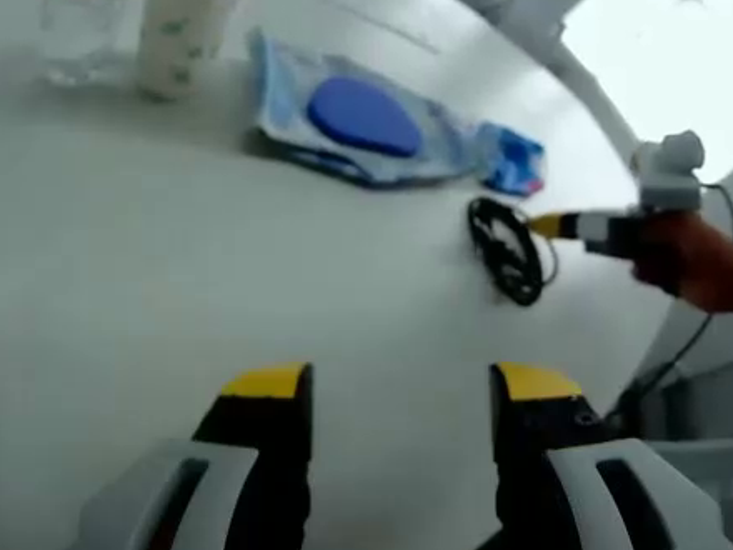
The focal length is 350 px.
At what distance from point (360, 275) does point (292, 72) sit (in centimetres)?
15.6

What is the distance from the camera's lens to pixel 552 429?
7.5cm

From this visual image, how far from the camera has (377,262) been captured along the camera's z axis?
0.216 metres

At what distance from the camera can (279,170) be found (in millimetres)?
204

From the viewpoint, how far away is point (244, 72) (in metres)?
0.220

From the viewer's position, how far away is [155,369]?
4.89 inches

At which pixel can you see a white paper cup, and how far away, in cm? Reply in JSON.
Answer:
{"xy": [182, 17], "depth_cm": 12.0}

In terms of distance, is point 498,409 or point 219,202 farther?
point 219,202

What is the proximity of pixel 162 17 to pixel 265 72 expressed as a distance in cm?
8.6

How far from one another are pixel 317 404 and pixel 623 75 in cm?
275.2

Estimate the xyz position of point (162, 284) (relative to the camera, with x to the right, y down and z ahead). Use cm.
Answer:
(-9.1, 0.7, 14.0)

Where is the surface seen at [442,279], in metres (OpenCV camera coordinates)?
(0.052, 0.003, 0.243)

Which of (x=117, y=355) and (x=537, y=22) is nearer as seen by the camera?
(x=117, y=355)

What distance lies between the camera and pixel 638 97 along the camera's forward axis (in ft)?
5.429

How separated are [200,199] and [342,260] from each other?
0.282 ft

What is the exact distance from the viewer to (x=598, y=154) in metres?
0.969

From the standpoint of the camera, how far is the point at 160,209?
0.152 meters

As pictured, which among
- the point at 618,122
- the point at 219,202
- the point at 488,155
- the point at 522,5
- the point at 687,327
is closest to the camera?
the point at 219,202
